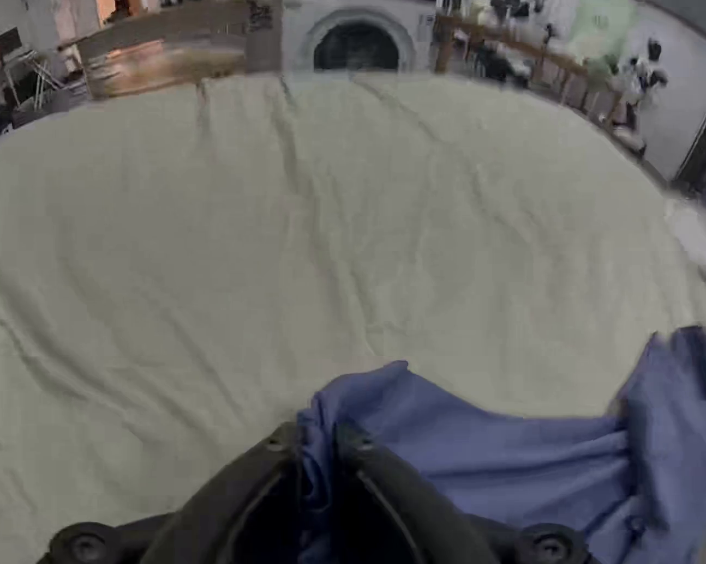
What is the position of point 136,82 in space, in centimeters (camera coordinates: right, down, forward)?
(-89.7, -88.0, 92.7)

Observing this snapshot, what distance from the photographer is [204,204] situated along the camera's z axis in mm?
257

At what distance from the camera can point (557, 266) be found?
0.280 m

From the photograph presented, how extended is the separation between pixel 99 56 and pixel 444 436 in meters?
1.602

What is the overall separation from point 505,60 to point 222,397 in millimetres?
4522

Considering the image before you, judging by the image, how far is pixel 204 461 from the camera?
0.138 meters

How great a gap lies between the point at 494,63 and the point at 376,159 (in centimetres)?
414.0

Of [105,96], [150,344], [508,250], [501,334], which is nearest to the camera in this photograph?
[150,344]

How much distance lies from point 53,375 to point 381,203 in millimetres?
307

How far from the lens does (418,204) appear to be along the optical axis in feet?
0.973

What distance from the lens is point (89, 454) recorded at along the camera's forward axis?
0.386 feet

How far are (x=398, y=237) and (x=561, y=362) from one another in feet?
0.571

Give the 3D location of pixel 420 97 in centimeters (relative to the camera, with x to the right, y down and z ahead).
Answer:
(13.5, -34.5, 51.3)

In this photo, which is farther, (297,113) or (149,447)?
(297,113)

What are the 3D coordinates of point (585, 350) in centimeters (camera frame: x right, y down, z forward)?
(20.9, 5.8, 22.6)

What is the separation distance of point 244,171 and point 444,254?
0.212 meters

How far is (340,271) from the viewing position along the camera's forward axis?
0.231m

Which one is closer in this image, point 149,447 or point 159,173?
point 149,447

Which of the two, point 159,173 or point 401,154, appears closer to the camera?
point 159,173

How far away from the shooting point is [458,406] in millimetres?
159

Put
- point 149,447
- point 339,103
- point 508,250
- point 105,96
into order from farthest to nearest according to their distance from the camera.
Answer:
point 105,96
point 339,103
point 508,250
point 149,447

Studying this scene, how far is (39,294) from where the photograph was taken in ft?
0.548

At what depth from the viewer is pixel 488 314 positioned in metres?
0.230
